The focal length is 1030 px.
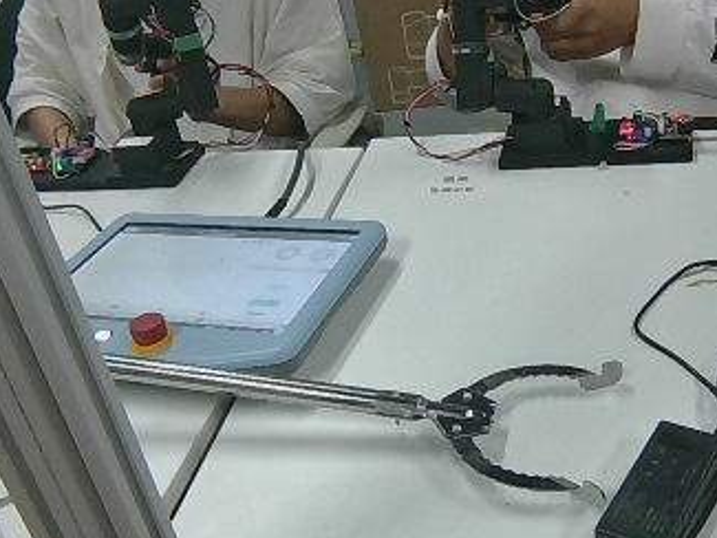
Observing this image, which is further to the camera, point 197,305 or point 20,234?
point 197,305

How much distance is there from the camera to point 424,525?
2.184ft

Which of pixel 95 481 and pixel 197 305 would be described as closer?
pixel 95 481

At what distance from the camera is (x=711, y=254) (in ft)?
2.82

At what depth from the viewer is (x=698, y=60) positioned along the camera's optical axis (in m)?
1.19

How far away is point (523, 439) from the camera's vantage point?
2.344 ft

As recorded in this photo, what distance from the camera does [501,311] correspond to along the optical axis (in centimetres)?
84.6

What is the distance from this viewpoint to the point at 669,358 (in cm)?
75.7

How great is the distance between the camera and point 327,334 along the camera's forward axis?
869 mm

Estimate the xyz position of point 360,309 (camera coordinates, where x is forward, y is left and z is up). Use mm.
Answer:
(888, -2, -35)

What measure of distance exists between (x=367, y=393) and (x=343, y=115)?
76.4 cm

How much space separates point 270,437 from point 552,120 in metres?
0.47

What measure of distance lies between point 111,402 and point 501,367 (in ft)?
1.24

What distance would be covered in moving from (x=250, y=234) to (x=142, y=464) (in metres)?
0.48

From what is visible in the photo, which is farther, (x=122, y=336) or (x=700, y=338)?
(x=122, y=336)

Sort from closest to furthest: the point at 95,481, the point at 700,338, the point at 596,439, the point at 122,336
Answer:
the point at 95,481
the point at 596,439
the point at 700,338
the point at 122,336

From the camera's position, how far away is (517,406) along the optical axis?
0.74 metres

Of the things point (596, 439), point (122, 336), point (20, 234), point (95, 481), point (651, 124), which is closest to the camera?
point (20, 234)

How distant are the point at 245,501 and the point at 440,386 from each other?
0.553 feet

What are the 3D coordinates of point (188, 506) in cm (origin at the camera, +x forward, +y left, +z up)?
(72.6, 11.7, -16.5)

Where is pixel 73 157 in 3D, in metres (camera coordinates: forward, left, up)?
(1.220, 0.326, 0.128)

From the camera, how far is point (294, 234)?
955 mm

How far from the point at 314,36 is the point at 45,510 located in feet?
3.35
